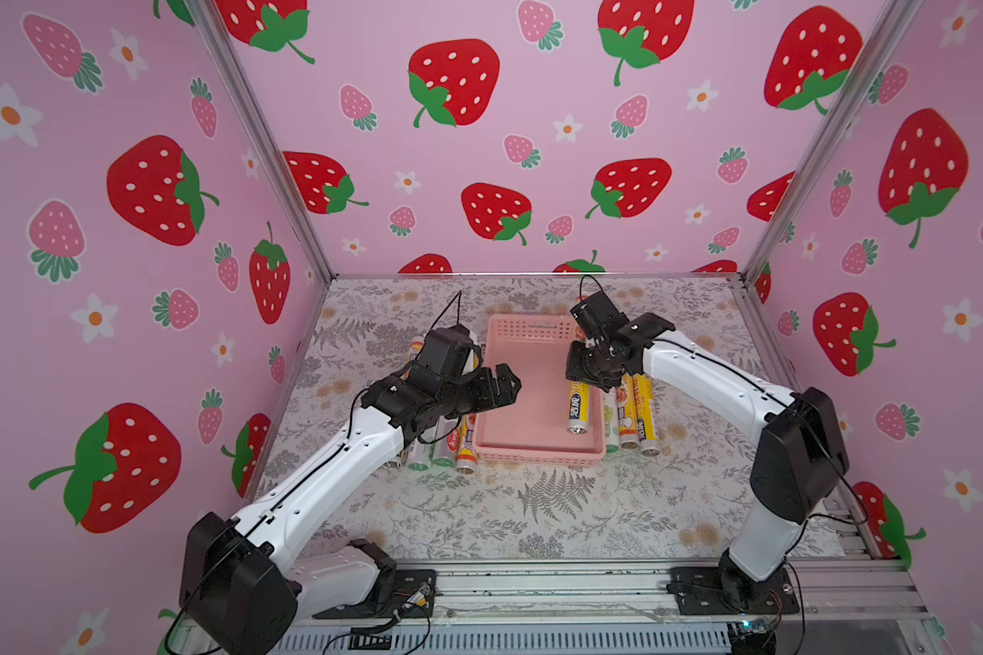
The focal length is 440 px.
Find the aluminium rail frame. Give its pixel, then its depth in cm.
(470, 593), 76.7 cm
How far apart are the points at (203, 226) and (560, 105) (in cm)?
71.8
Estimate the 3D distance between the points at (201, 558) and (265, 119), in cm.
85.1
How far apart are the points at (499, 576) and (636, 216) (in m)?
0.86
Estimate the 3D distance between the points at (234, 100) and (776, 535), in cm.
115.7
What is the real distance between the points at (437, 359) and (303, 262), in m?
0.77
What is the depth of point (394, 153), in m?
0.99
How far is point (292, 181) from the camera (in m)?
1.03
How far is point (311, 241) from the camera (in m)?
1.14
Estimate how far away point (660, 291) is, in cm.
121.0
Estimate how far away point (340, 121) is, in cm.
92.9
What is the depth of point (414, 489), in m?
0.87
